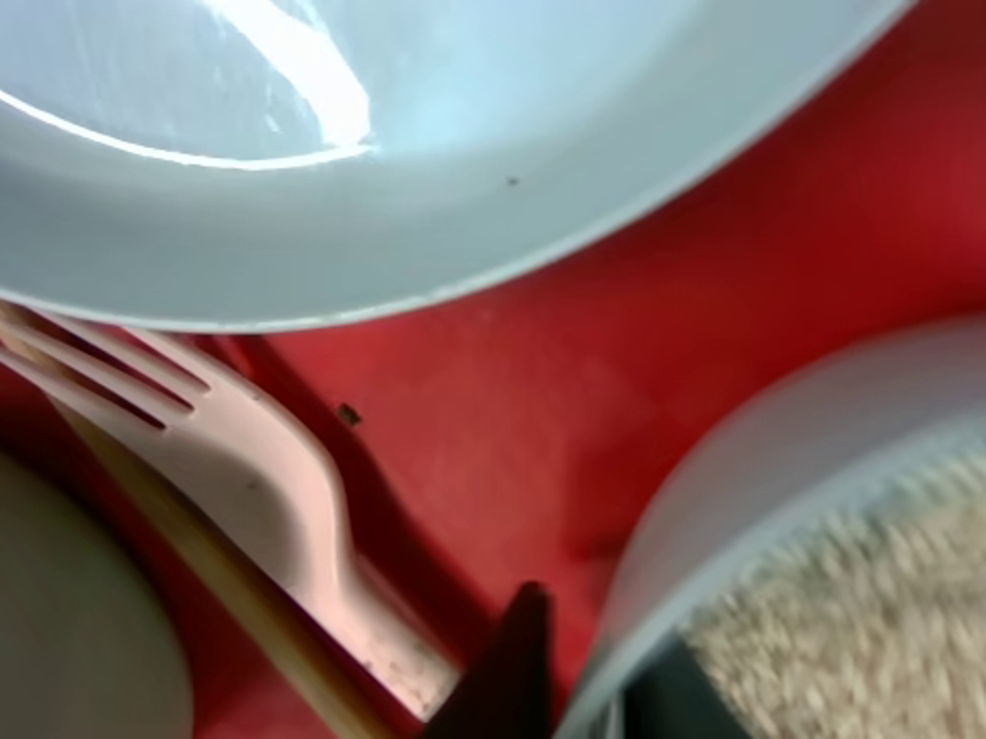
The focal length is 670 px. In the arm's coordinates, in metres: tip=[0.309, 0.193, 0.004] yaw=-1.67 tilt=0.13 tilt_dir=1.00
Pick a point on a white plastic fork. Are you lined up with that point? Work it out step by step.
White plastic fork: pixel (233, 450)
Going straight down, the gripper lands at: (589, 561)
Gap right in the image: about -0.054 m
Gap up in the image: about 0.018 m
Image right, in the arm's axes = (cos(yaw), sin(yaw)) = (cos(-1.67), sin(-1.67)) = (-0.099, -0.995)
Image up, in the arm's axes = (-sin(yaw), cos(yaw)) = (0.995, -0.099)
Move = gap right * image right + gap up * image up = -0.054 * (-0.099, -0.995) + 0.018 * (0.995, -0.099) = (0.023, 0.052) m
Target = tip + move = (0.309, 0.193) + (0.023, 0.052) = (0.332, 0.245) m
Length of the move = sqrt(0.023^2 + 0.052^2) = 0.057 m
Lined up (within 0.02 m)? 0.057 >= 0.02, so no
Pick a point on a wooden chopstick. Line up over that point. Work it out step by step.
Wooden chopstick: pixel (206, 551)
Going straight down, the gripper lands at: (589, 561)
Gap right in the image: about -0.062 m
Gap up in the image: about -0.001 m
Image right, in the arm's axes = (cos(yaw), sin(yaw)) = (cos(-1.67), sin(-1.67)) = (-0.099, -0.995)
Image up, in the arm's axes = (-sin(yaw), cos(yaw)) = (0.995, -0.099)
Move = gap right * image right + gap up * image up = -0.062 * (-0.099, -0.995) + (-0.001) * (0.995, -0.099) = (0.005, 0.062) m
Target = tip + move = (0.309, 0.193) + (0.005, 0.062) = (0.314, 0.255) m
Length of the move = sqrt(0.005^2 + 0.062^2) = 0.062 m
Lined up before the move (within 0.02 m)? 0.062 >= 0.02, so no
